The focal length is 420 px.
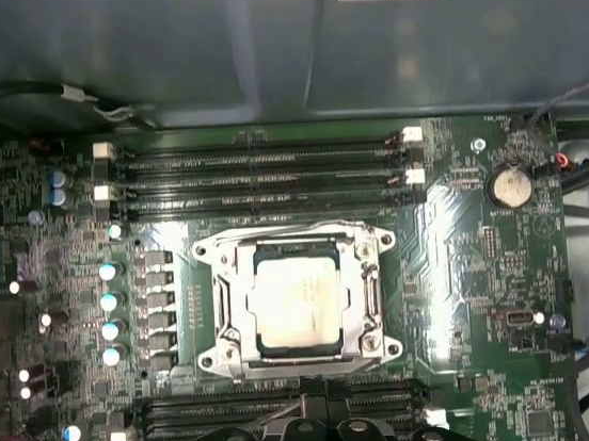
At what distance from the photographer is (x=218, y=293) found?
0.694 ft

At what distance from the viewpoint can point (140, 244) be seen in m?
0.22

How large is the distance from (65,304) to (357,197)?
0.521 ft

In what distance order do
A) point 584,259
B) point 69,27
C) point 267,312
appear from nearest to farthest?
point 69,27 → point 267,312 → point 584,259

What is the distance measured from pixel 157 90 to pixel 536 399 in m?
0.24

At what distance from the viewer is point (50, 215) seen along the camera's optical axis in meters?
0.22

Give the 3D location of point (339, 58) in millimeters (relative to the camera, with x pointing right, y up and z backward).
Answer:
(17, 60, -157)

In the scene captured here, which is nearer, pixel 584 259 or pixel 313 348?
pixel 313 348

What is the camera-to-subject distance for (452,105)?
0.709ft

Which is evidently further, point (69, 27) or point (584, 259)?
point (584, 259)

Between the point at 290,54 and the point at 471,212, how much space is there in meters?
0.13

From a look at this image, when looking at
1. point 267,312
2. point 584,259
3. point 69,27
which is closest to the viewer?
point 69,27

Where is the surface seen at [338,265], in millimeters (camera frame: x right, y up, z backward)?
(22, -23, -211)

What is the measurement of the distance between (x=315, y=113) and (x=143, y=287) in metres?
0.12

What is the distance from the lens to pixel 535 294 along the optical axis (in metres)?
0.22

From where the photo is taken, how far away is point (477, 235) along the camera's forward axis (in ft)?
0.72

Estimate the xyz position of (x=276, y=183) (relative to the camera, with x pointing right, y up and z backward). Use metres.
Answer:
(-0.009, 0.019, -0.218)

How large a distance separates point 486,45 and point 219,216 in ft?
0.46

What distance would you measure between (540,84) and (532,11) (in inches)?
2.88

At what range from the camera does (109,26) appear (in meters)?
0.13

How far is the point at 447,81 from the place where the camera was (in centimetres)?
18.4

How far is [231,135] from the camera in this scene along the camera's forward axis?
0.725ft
